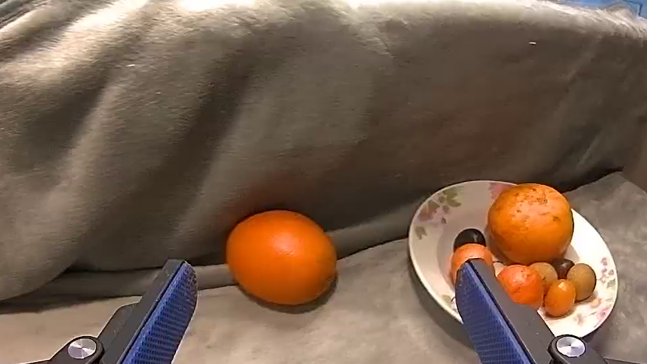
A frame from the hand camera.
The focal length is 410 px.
Is the gripper opening of 6.7 inches wide enough to fit around the large orange at (x=280, y=255)?
(A) No
(B) Yes
Answer: (B) Yes
Pick the large orange at (x=280, y=255) as your reference: is the floral plate at (x=458, y=207) to the left or to the right in the frame?
(A) left
(B) right
Answer: (B) right
